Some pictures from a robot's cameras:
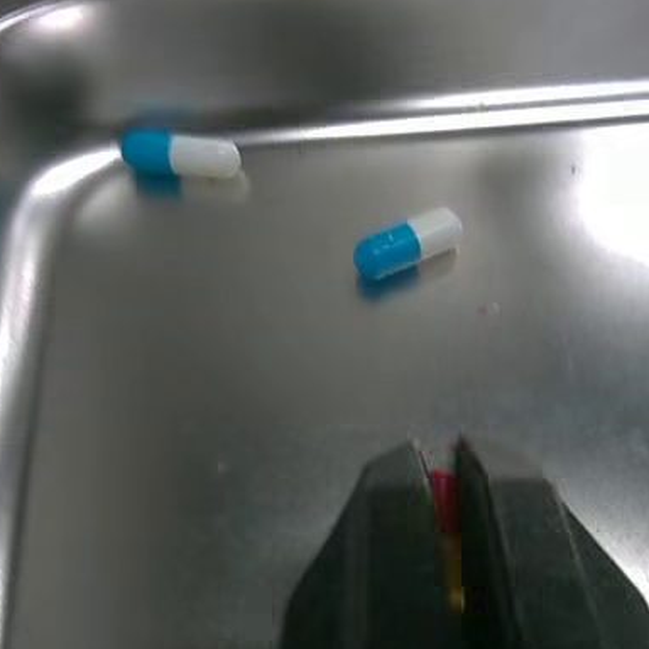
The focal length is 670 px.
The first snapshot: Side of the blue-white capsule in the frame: right.
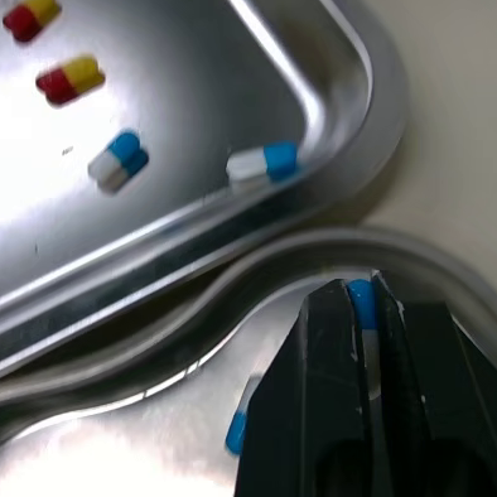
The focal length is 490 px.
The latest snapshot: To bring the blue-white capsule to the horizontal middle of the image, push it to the right.
